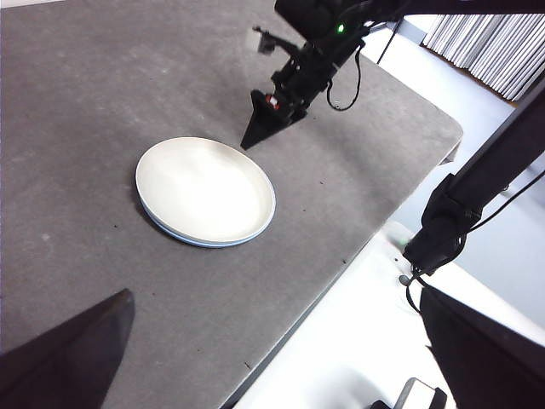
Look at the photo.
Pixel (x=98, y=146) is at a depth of 588 mm.
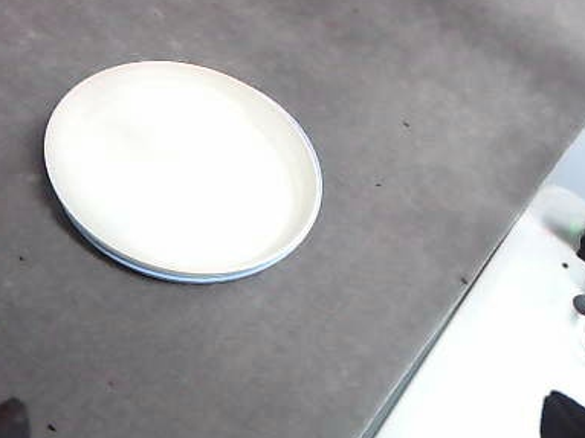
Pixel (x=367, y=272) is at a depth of 535 mm.
